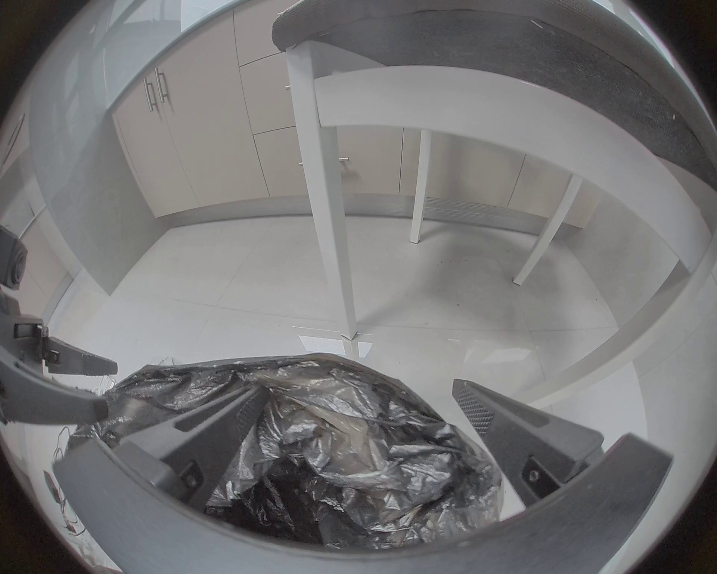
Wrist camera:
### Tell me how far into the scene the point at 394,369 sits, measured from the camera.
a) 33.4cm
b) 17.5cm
a

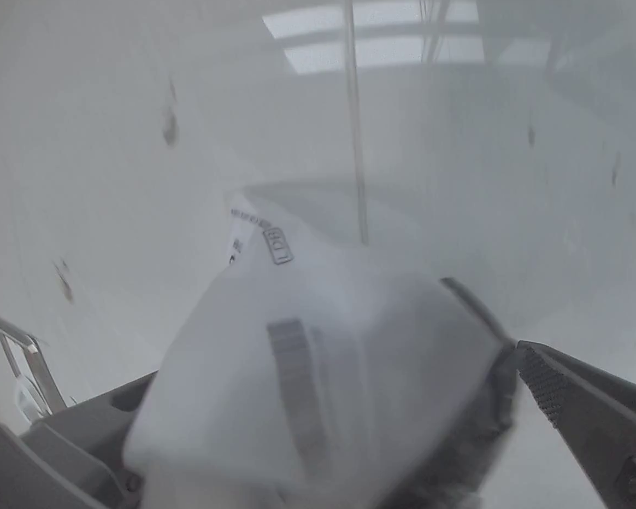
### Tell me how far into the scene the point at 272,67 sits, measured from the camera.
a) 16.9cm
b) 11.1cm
b

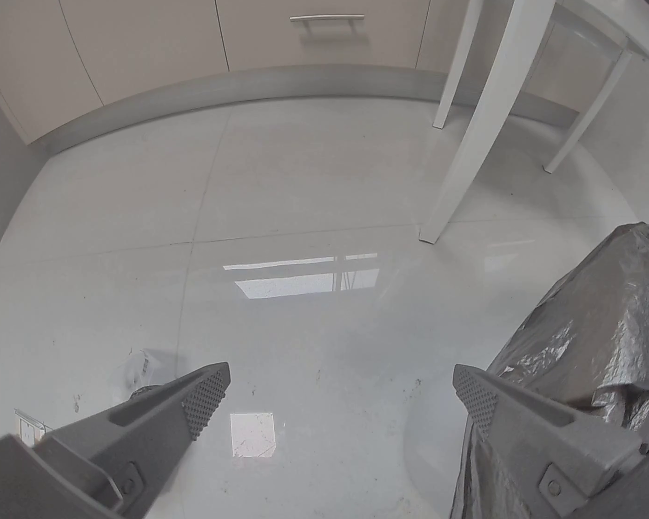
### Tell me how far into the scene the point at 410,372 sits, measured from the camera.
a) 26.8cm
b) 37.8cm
a

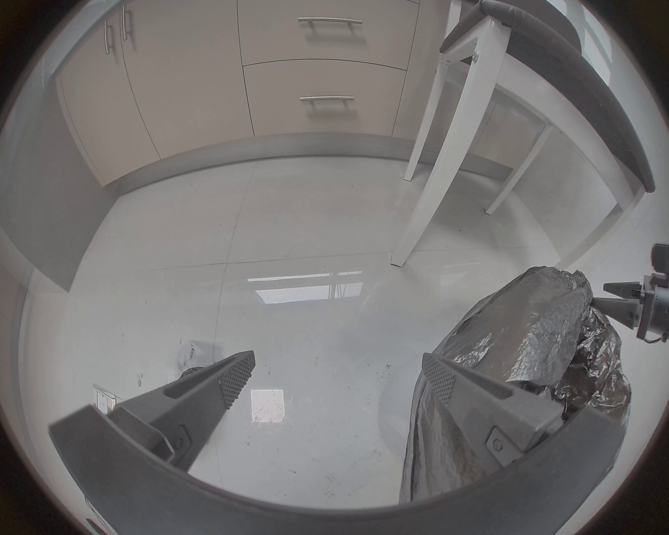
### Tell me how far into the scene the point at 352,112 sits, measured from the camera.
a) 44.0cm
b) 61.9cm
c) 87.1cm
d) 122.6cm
a

